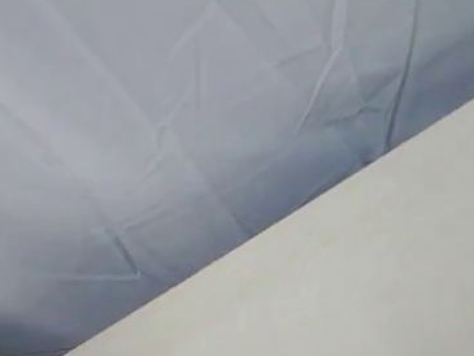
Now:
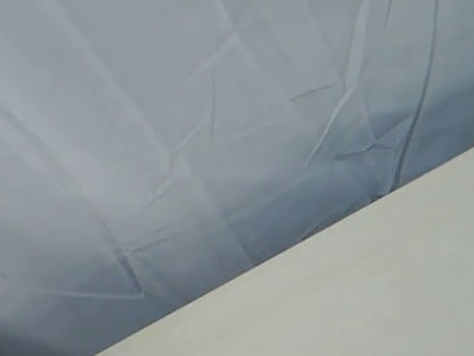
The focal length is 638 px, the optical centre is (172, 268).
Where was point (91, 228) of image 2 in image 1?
[81, 209]
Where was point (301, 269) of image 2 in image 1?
[295, 239]
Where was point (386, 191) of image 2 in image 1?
[378, 155]
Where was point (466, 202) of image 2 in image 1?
[459, 161]
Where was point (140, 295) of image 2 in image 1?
[135, 274]
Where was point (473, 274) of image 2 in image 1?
[468, 235]
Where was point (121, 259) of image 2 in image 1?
[115, 239]
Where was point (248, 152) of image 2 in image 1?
[236, 123]
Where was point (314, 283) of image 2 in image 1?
[309, 253]
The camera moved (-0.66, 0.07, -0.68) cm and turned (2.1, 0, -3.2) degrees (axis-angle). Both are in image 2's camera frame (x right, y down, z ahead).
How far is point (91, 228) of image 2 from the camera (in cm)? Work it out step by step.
In image 1: (81, 209)
Lens distortion: small
With the camera's turn undone = (81, 209) rotated by (-2.1, 0, 3.2) degrees = (84, 228)
Disparity in x = 84 - 91 = -7 px, too small to triangulate
Depth ~ 60.5 cm
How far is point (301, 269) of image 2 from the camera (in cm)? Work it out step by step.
In image 1: (295, 239)
Lens distortion: small
With the camera's turn undone = (295, 239) rotated by (-2.1, 0, 3.2) degrees = (296, 269)
Disparity in x = 296 - 301 = -5 px, too small to triangulate
Depth ~ 56.1 cm
